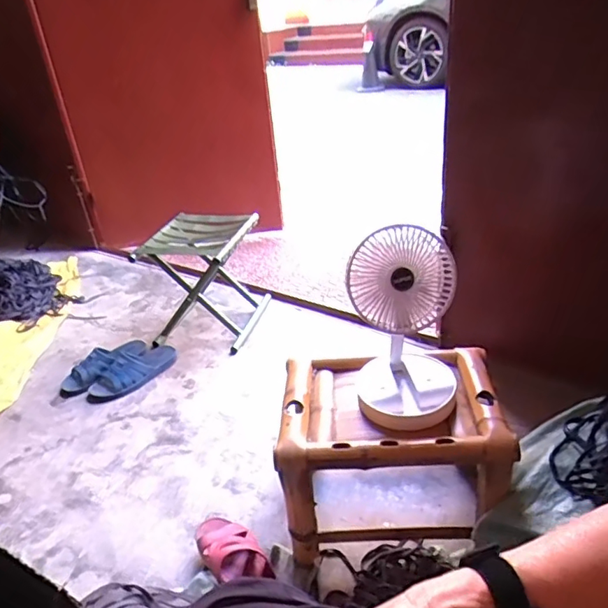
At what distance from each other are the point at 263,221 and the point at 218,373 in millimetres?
952

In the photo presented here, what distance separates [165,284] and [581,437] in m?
1.459

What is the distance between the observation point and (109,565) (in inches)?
37.57

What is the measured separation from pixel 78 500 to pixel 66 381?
414 mm

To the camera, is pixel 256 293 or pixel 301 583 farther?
pixel 256 293

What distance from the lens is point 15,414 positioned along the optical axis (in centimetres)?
136.0

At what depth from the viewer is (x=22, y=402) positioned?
1393 millimetres

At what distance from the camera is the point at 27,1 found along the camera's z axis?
1767mm

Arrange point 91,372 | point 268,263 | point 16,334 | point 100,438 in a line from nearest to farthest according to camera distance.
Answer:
point 100,438
point 91,372
point 16,334
point 268,263

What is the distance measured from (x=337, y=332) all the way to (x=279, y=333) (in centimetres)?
18.7

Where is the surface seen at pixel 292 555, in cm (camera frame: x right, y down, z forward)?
(-2.0, 43.0, 90.7)

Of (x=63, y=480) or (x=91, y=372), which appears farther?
(x=91, y=372)

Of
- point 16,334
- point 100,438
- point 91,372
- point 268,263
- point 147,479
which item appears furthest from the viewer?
point 268,263

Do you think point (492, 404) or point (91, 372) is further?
point (91, 372)

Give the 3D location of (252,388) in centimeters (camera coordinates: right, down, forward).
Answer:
(-13.2, 21.7, 135.8)

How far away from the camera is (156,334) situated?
1577 millimetres

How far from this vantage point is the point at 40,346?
1640 mm

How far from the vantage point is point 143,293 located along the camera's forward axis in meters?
1.863

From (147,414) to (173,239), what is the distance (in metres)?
0.522

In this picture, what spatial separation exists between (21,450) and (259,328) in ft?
2.317

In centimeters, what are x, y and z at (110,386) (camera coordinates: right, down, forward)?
(-50.4, 21.5, 137.8)

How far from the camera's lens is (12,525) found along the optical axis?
3.470 ft

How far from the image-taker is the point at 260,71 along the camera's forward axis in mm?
1759
